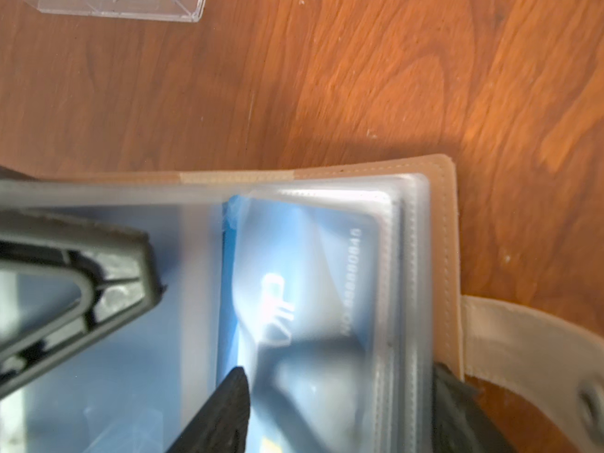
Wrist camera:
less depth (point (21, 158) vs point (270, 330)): Point (270, 330)
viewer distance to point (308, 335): 9.6 centimetres
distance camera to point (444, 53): 9.3 centimetres
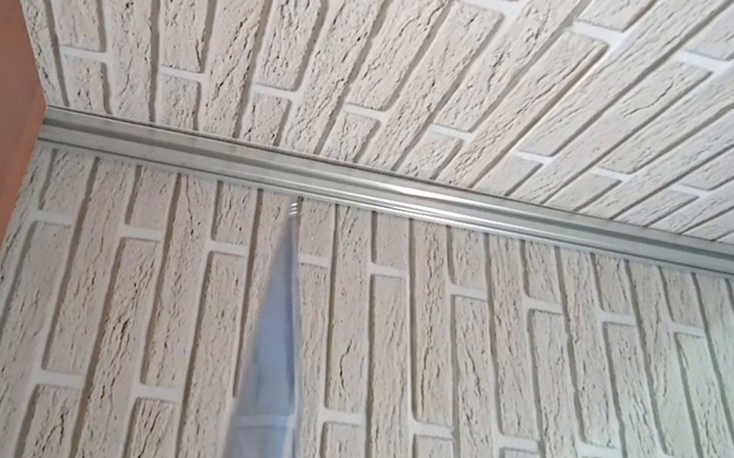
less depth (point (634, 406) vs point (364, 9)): Point (364, 9)
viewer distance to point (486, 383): 69.8 centimetres
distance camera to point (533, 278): 76.7 centimetres
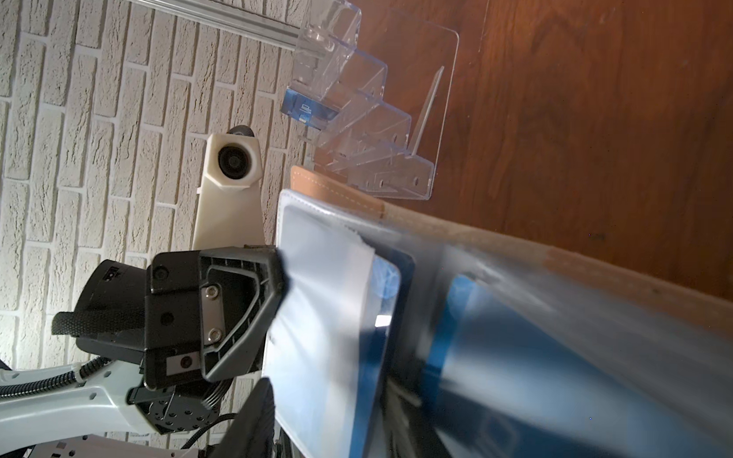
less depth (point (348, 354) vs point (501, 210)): Point (348, 354)
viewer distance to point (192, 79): 62.1 centimetres
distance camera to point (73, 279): 57.4 centimetres
